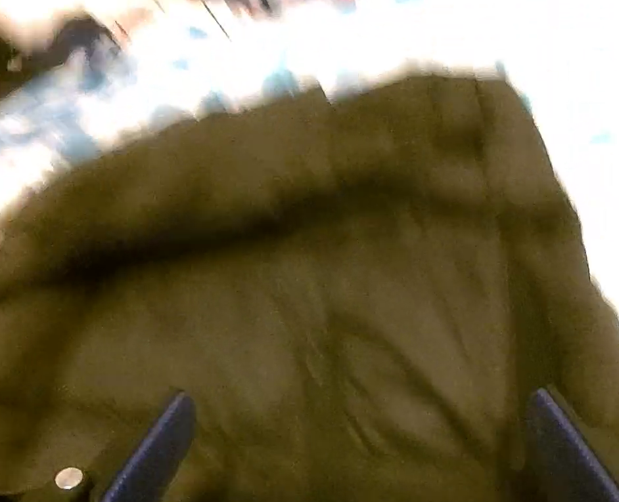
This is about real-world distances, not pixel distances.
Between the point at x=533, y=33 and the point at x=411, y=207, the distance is 17.0 inches.
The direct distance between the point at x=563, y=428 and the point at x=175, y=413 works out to 3.9 inches.
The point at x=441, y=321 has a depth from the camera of 6.8 inches.
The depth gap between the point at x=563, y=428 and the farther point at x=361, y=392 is 3.5 inches.
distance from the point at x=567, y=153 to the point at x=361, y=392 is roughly 9.7 inches
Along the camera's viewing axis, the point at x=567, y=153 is 10.4 inches out.
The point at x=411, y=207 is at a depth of 8.7 inches.
